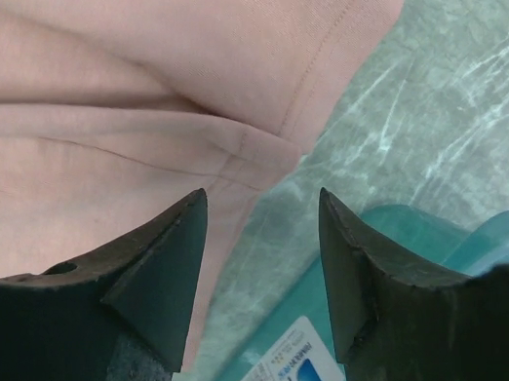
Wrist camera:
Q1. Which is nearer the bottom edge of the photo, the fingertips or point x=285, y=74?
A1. The fingertips are closer to the bottom edge than point x=285, y=74.

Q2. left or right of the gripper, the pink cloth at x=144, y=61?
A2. For the pink cloth at x=144, y=61, it's left.

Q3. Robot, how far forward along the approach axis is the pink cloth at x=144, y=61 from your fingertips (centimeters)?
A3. Around 2.9 centimeters to go.

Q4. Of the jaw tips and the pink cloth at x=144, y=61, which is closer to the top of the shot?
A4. The pink cloth at x=144, y=61 is nearer the top of the shot than the jaw tips.

